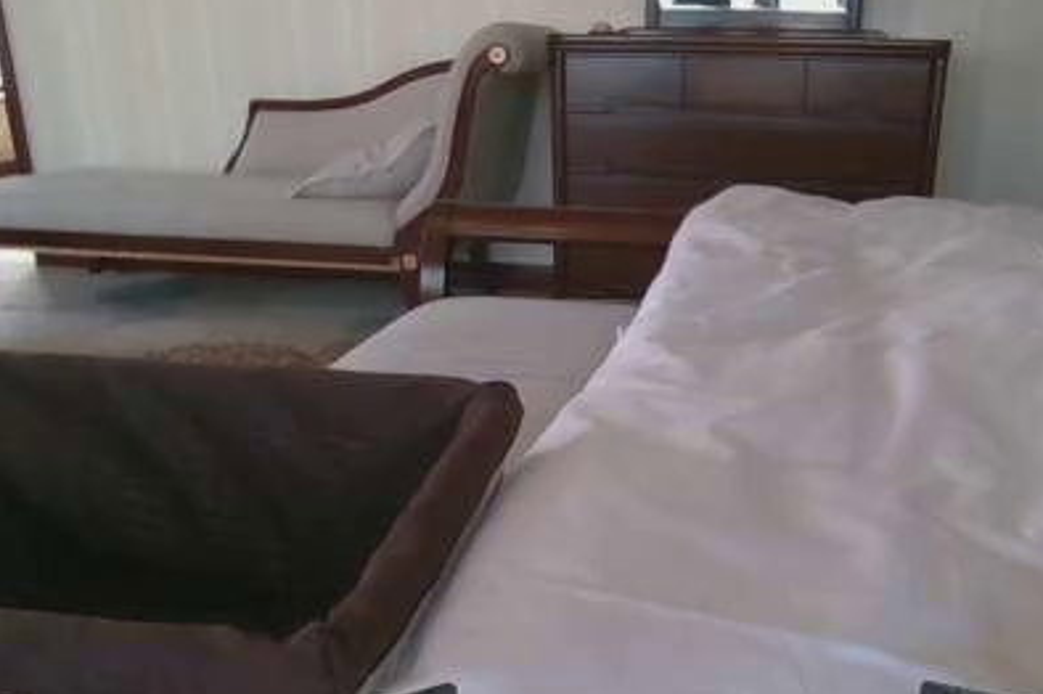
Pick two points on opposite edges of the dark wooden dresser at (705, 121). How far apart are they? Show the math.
Actual size ≈ 109.1 cm
Opposite edges: (554, 121), (938, 121)
Size in pixels = 938 - 554 = 384 px
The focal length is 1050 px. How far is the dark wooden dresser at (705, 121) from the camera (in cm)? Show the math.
Distance from the camera = focal length * actual size / size in pixels = 1050 * 109.1 / 384 = 298.3 cm
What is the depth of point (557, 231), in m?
1.739
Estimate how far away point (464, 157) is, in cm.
286.0
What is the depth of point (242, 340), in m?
2.960
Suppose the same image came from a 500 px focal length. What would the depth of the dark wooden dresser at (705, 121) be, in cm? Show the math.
Distance from the camera = focal length * actual size / size in pixels = 500 * 109.1 / 384 = 142.1 cm
